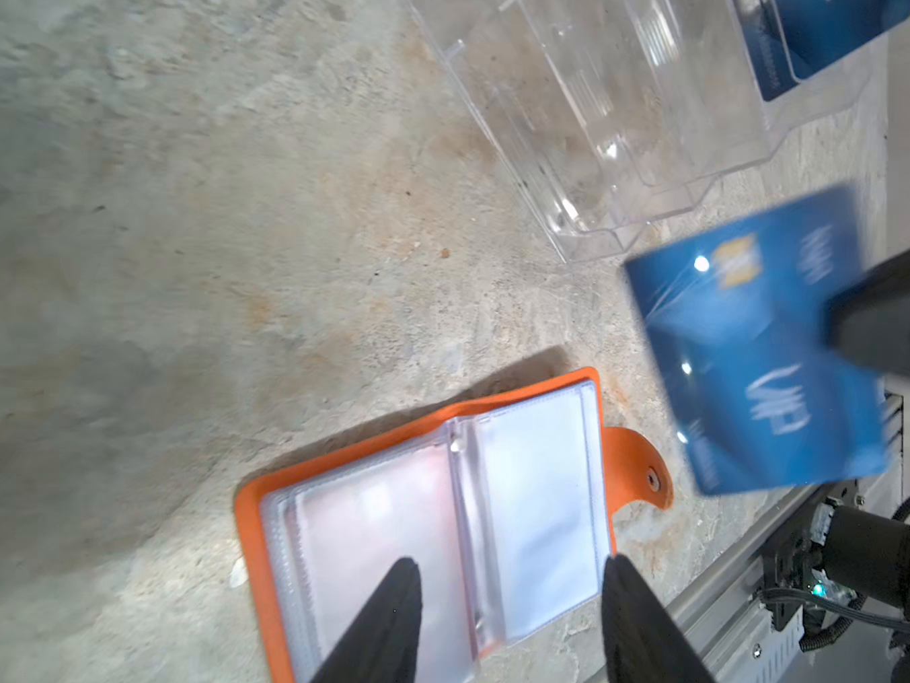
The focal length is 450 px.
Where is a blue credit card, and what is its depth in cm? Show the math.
Position in the image: (777, 408)
Edges: (737, 221), (777, 486)
Span in pixels = √((777 − 737)² + (486 − 221)²) = 268 px
Real span ≈ 7.5 cm
Distance from the camera = focal length × real span ÷ span in pixels = 450 × 7.5 ÷ 268 = 12.6 cm
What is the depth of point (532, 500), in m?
0.19
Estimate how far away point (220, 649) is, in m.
0.14
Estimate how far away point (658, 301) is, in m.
0.12
